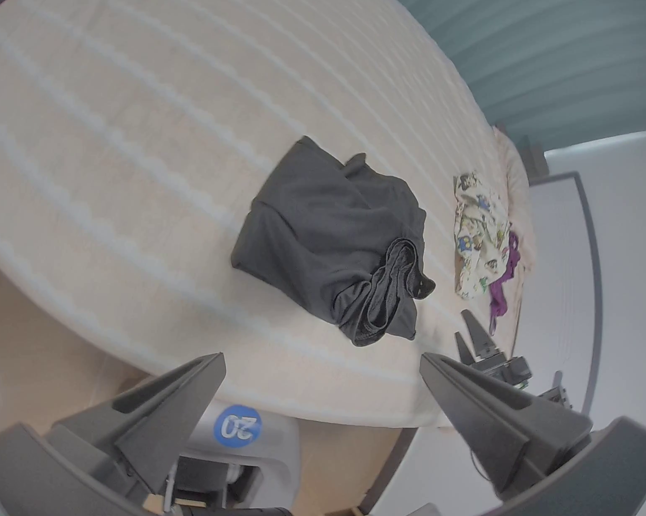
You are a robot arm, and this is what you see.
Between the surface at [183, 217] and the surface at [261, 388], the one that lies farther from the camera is the surface at [261, 388].
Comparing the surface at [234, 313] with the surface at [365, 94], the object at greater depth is the surface at [365, 94].
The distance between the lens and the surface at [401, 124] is 383 millimetres.
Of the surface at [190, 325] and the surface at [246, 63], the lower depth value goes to the surface at [190, 325].
